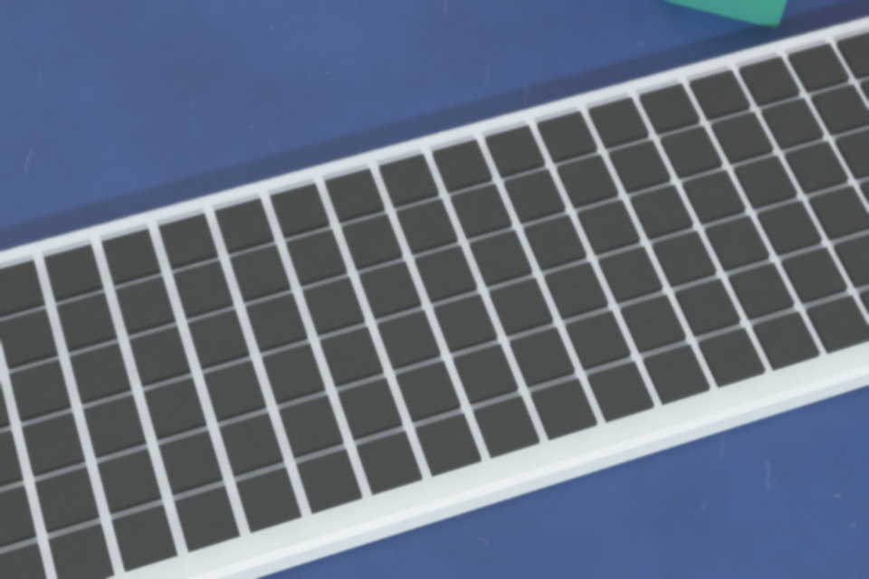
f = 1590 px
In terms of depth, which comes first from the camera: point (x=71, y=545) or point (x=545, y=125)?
point (x=71, y=545)
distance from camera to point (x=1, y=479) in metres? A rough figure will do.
0.48
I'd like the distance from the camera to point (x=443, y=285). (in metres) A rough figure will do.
0.51
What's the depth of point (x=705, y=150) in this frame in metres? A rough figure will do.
0.54
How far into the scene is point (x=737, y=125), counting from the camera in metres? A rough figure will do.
0.54
